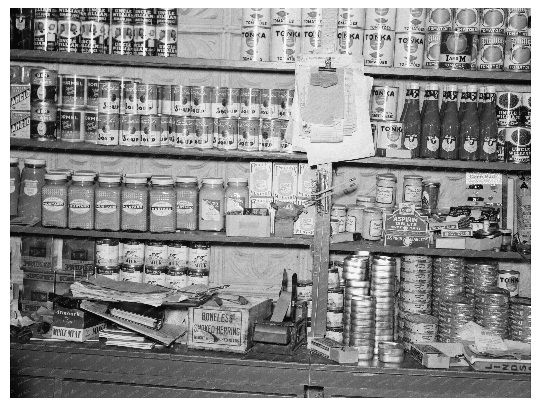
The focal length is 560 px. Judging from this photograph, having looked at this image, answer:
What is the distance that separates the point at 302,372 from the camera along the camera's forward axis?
2332 mm

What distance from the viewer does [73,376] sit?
2.39 meters

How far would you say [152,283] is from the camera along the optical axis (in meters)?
2.66

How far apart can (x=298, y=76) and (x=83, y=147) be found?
1013 millimetres

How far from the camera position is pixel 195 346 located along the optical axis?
240 centimetres

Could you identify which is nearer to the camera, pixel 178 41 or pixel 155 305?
pixel 155 305

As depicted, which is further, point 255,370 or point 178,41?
point 178,41

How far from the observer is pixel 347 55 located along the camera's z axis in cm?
243

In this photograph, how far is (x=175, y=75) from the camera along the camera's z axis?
2895mm

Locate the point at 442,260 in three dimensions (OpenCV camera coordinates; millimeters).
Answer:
(803, 270, 2611)

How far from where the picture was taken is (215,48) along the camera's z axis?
2859 mm

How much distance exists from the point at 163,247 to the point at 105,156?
66 cm

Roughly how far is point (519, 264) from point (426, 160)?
0.91 meters

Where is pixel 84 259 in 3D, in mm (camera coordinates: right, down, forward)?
(-895, 274, 2693)

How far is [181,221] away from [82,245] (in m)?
0.52

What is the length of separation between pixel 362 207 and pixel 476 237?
0.53 metres

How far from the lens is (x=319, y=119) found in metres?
2.45

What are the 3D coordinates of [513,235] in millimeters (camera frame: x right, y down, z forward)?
(1174, 157, 2693)

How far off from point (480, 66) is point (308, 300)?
1315mm

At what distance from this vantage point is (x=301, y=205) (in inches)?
100
